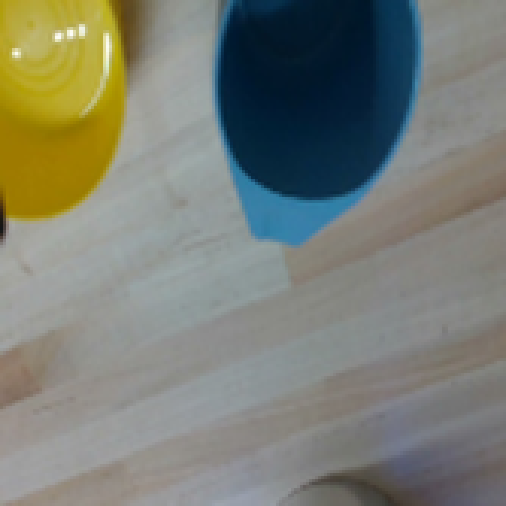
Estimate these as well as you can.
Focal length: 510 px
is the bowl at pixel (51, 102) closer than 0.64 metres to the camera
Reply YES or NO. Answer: YES.
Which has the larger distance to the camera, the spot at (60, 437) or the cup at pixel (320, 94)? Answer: The spot at (60, 437).
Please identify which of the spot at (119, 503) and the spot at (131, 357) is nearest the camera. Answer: The spot at (131, 357).
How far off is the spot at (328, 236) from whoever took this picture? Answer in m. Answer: Roughly 0.339 metres.
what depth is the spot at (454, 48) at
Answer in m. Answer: Roughly 0.289 metres.
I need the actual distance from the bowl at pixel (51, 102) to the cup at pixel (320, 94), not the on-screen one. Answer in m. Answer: Roughly 0.155 metres.
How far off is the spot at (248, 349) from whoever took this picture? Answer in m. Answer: Roughly 0.378 metres.
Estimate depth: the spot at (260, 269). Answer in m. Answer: Roughly 0.350 metres.
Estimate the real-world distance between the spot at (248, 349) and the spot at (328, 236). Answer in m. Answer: Roughly 0.090 metres.
